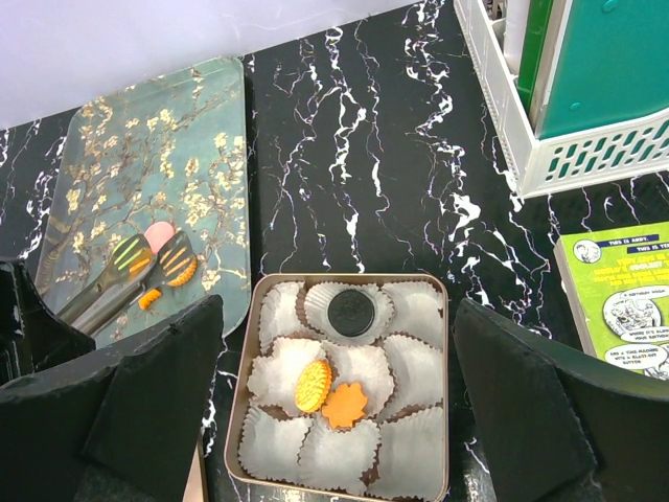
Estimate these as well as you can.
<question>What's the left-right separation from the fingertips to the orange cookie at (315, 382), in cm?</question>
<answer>left by 1.9 cm</answer>
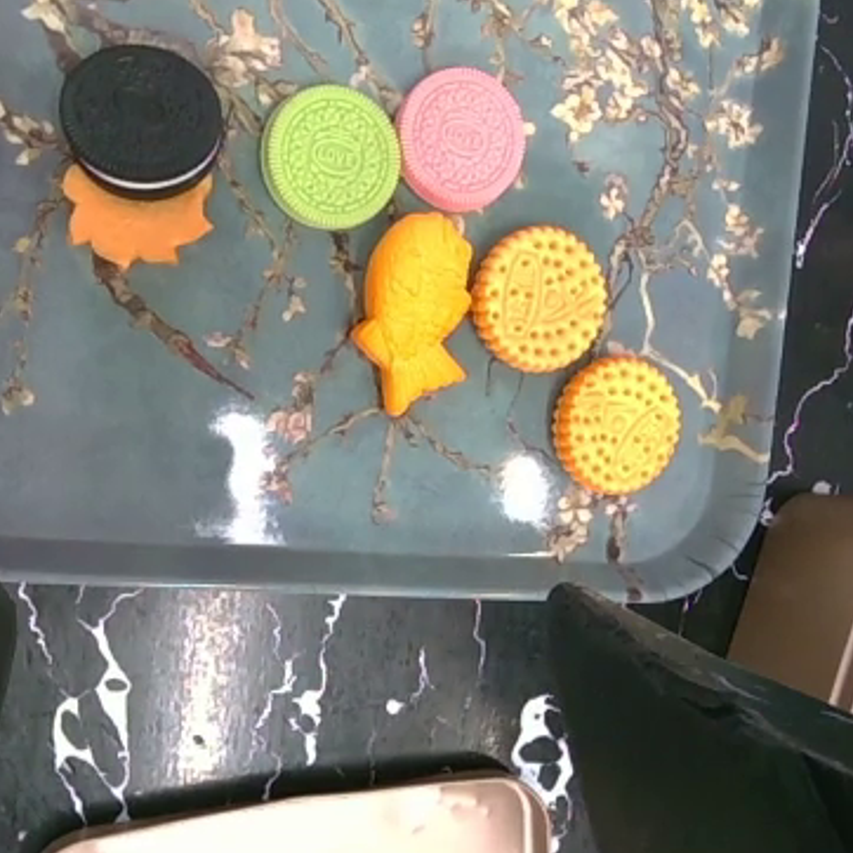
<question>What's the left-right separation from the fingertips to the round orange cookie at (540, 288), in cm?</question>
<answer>right by 8.2 cm</answer>
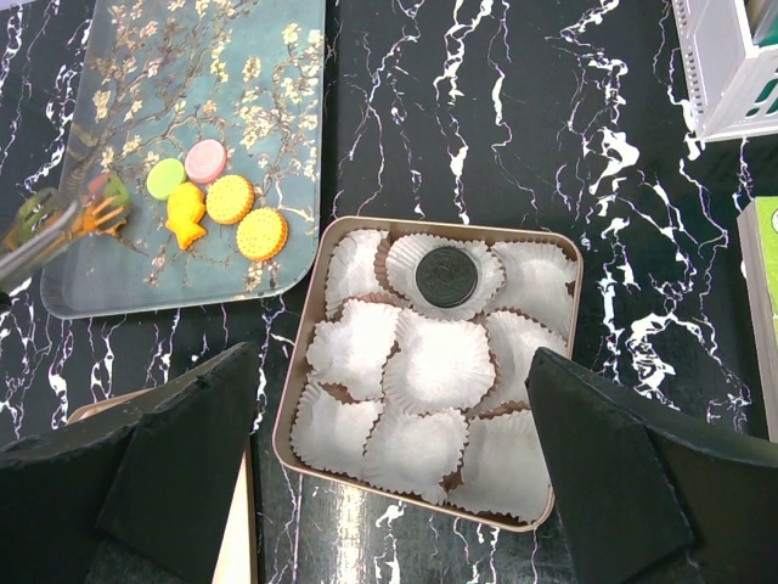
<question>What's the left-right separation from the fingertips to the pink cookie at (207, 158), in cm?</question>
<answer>left by 18.0 cm</answer>
